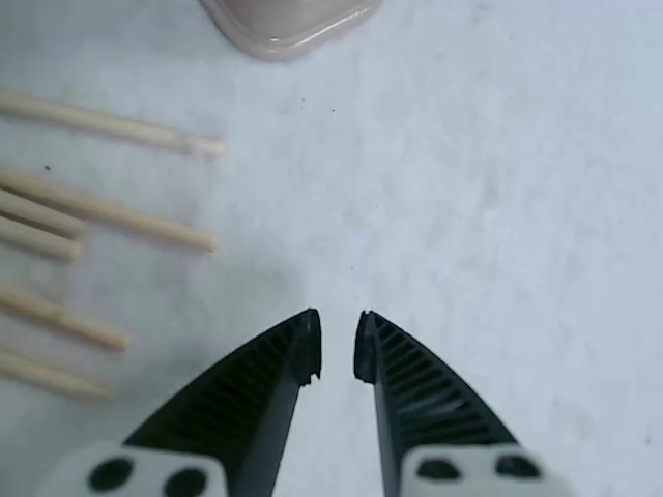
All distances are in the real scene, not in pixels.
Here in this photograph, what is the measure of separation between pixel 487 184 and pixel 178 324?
167mm

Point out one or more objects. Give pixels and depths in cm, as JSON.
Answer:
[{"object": "loose chopsticks", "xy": [103, 207], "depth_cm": 18.6}]

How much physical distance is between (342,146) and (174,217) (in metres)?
0.083

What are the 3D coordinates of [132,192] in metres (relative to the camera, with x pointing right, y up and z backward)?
(-0.086, 0.023, -0.192)

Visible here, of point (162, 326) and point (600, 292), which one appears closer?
point (162, 326)

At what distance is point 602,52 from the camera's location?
0.951 ft

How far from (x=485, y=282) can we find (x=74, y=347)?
188 millimetres

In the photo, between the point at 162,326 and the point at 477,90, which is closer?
the point at 162,326

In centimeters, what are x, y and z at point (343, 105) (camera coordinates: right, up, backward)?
(0.1, 6.9, -22.4)

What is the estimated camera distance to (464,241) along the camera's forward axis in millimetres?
238

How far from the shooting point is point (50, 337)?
0.180 meters

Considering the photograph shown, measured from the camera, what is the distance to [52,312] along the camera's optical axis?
0.181 m

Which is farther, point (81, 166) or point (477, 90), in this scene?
point (477, 90)

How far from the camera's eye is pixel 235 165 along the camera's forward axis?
20.5 centimetres

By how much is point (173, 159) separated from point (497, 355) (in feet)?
0.589

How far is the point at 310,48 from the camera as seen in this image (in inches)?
8.57

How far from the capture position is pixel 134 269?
19.0 cm

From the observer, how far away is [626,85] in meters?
0.293
